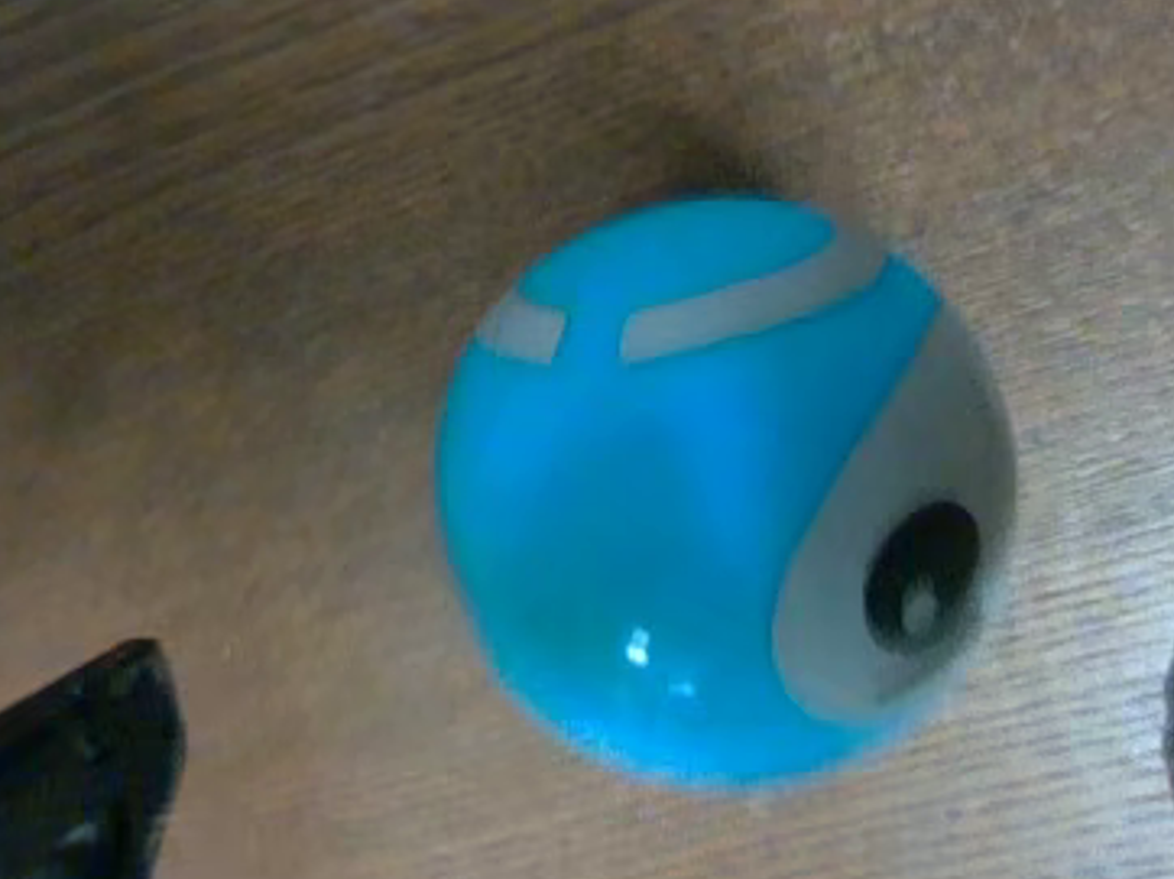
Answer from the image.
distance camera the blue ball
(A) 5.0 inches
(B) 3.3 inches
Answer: B
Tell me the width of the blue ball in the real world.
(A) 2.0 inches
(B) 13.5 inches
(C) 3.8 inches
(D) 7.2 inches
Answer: A
